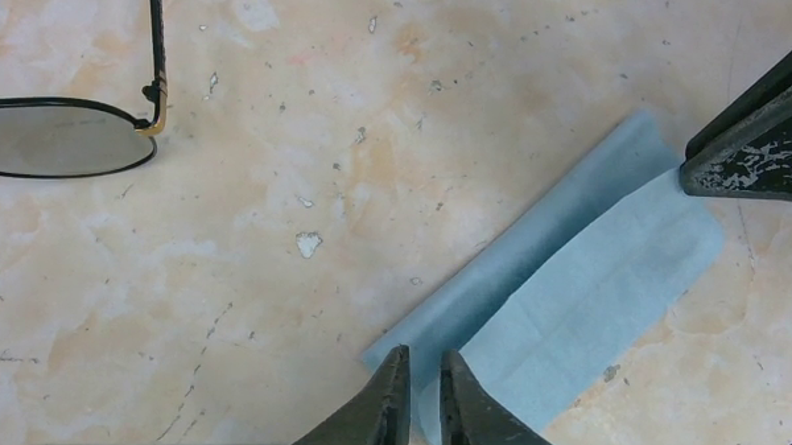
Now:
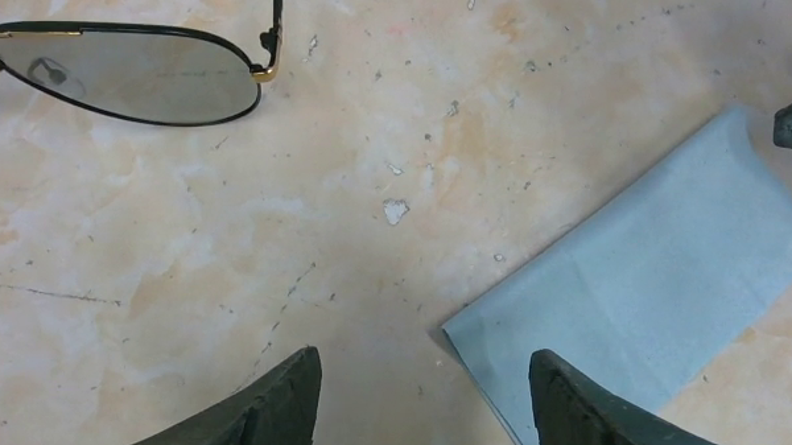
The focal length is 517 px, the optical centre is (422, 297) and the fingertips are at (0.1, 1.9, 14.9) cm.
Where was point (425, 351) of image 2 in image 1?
[349, 380]
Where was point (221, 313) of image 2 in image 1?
[141, 361]
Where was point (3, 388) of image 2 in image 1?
out of view
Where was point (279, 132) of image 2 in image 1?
[185, 174]
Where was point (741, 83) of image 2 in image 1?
[648, 85]
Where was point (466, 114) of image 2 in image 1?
[374, 139]
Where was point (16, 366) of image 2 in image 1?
out of view
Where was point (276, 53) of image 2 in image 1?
[160, 107]
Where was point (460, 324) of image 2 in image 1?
[380, 350]
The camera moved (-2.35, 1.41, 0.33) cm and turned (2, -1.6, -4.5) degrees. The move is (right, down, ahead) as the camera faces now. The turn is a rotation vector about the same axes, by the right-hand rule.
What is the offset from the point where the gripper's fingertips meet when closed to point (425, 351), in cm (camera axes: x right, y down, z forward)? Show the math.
Same point in image 1: (349, 380)
Lens distortion: small
Without the rotation = (349, 380) rotated by (-2, 1.6, 4.5) degrees = (356, 393)
Parallax in x = 356 - 425 = -69 px
Pixels from centre = 356 - 422 = -66 px
Depth = (focal length × move right - pixels from centre × move ahead) / parallax = (517 × (-2.35) - (-66) × 0.33) / (-69) = (-1214.95 - (-21.78)) / (-69) = -1193.17 / (-69) = 17.3 cm
Right of the camera = (x - centre x) × depth / focal length = (425 - 422) × 17.3 / 517 = 0.1 cm
Down from the camera = (y - centre y) × depth / focal length = (351 - 297) × 17.3 / 517 = 1.8 cm
Offset = (right, down, depth) - fingertips = (0.1, 1.8, 17.3) - (0.1, 1.9, 14.9) = (0.0, -0.1, 2.4) cm
Is that point where the fingertips would close? no
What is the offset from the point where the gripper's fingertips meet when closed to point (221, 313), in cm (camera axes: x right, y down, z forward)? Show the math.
Same point in image 1: (141, 361)
Lens distortion: small
Without the rotation = (141, 361) rotated by (-2, 1.6, 4.5) degrees = (154, 357)
Parallax in x = 154 - 221 = -67 px
Pixels from centre = 154 - 422 = -268 px
Depth = (focal length × move right - pixels from centre × move ahead) / parallax = (517 × (-2.35) - (-268) × 0.33) / (-67) = (-1214.95 - (-88.44)) / (-67) = -1126.51 / (-67) = 16.8 cm
Right of the camera = (x - centre x) × depth / focal length = (221 - 422) × 16.8 / 517 = -6.5 cm
Down from the camera = (y - centre y) × depth / focal length = (313 - 297) × 16.8 / 517 = 0.5 cm
Offset = (right, down, depth) - fingertips = (-6.5, 0.5, 16.8) - (0.1, 1.9, 14.9) = (-6.6, -1.4, 1.9) cm
Is that point where the fingertips would close? no
